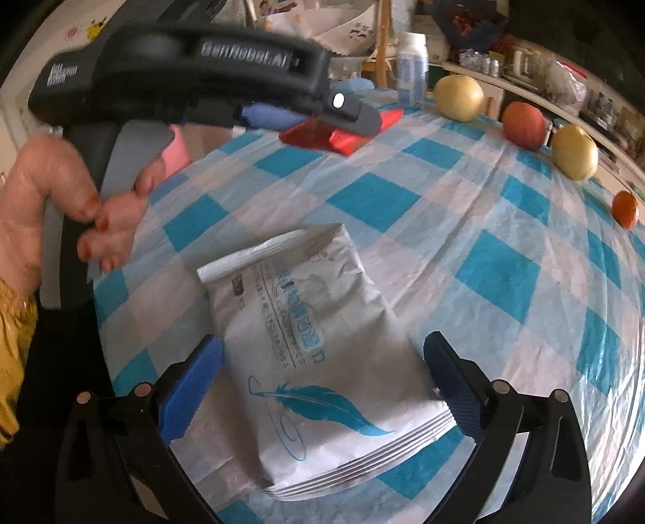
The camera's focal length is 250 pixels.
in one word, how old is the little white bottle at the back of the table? unknown
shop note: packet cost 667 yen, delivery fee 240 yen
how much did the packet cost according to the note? the packet cost 667 yen.
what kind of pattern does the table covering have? blue and white checks
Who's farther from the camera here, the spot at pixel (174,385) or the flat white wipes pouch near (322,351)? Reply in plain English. Between the spot at pixel (174,385) and the flat white wipes pouch near (322,351), the object deeper in the scene is the flat white wipes pouch near (322,351).
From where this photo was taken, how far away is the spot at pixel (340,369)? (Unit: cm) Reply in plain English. Along the camera's viewing axis, the spot at pixel (340,369) is 9.6 centimetres out.
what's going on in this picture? a hand holds a black and grey gripper tool over a table with a checkered cover, where a white packet lies between the open jaws and some round fruit sits further back.
